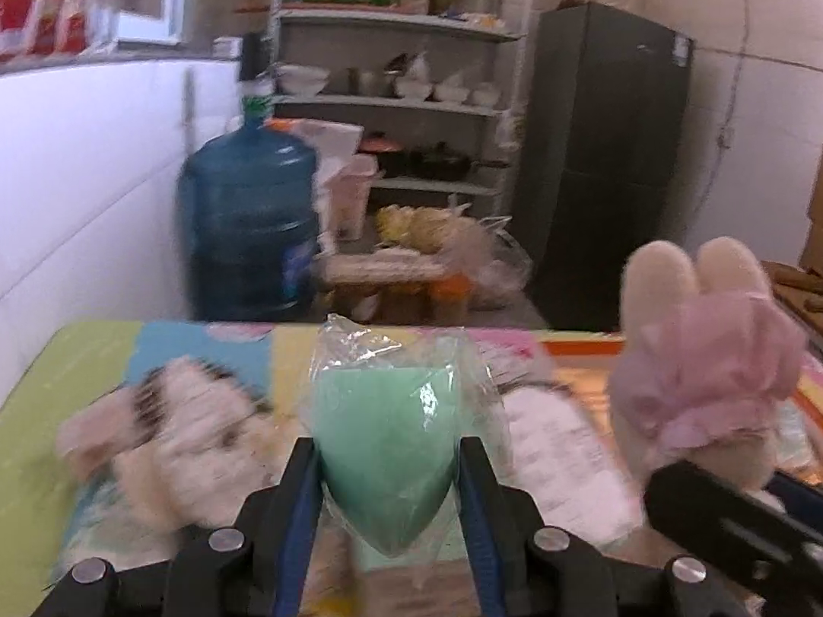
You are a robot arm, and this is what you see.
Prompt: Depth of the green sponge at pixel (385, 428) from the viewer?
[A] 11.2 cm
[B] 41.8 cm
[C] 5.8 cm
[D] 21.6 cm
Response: A

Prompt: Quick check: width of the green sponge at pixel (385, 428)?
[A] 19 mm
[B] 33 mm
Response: B

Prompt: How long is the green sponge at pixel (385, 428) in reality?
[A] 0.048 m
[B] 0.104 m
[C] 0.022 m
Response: A

